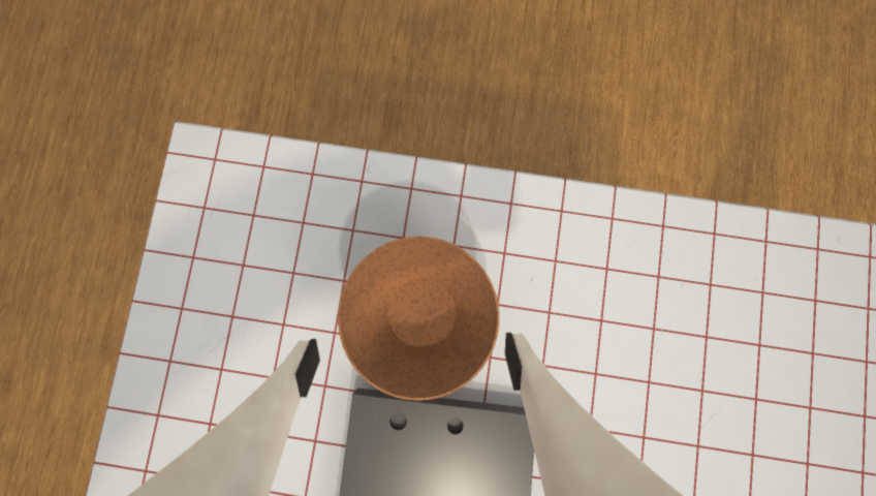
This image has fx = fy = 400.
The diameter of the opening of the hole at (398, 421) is 1.1 cm.
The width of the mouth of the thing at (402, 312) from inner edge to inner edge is 9.1 cm.
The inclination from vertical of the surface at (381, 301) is 35°.
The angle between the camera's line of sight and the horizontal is 84°.
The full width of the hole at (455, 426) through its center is 1.0 cm.
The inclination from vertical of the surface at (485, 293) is 23°.
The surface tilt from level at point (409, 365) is 58°.
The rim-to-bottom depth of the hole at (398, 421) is 0.4 cm.
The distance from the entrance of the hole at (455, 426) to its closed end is 0.6 cm.
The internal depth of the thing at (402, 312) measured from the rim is 4.2 cm.
